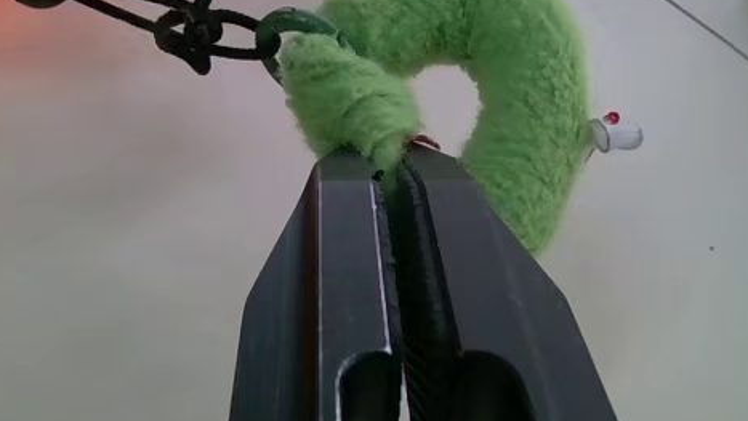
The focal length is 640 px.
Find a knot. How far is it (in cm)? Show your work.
Position in the image: (346, 100)
Endpoints: (313, 147), (369, 62)
Apparent size = √((369 − 313)² + (147 − 62)²) = 102 px
Real size ≈ 1.7 cm
Depth = focal length × real size / apparent size = 640 × 1.7 / 102 = 10.7 cm
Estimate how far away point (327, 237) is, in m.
0.068
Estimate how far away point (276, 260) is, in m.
0.069
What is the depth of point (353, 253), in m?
0.066
